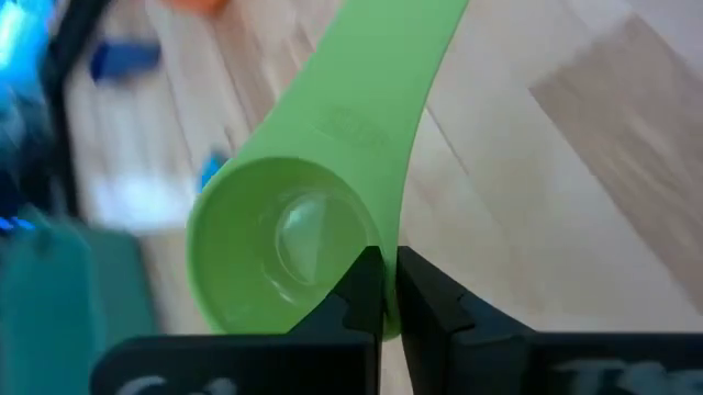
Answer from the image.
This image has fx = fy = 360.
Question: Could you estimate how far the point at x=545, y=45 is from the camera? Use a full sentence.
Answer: From where the picture was taken, the point at x=545, y=45 is about 17.4 centimeters away.

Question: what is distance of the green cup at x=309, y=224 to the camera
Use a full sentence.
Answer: The range from the camera to the green cup at x=309, y=224 is 12.9 centimeters.

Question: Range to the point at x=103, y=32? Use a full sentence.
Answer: From the viewpoint of this photo, the point at x=103, y=32 is 46.2 centimeters away.

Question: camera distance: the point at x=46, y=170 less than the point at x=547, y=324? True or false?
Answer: False

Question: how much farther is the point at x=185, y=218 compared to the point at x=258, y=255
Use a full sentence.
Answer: With the point at x=258, y=255 set to zero depth, the point at x=185, y=218 sits at 19.4 centimeters.

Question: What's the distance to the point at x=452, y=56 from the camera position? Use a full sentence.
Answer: As far as I can tell, the point at x=452, y=56 is 20.0 centimeters from the camera.

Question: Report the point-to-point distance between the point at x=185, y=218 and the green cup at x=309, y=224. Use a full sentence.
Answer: A string stretched from the point at x=185, y=218 to the green cup at x=309, y=224 would measure 23.9 centimeters.

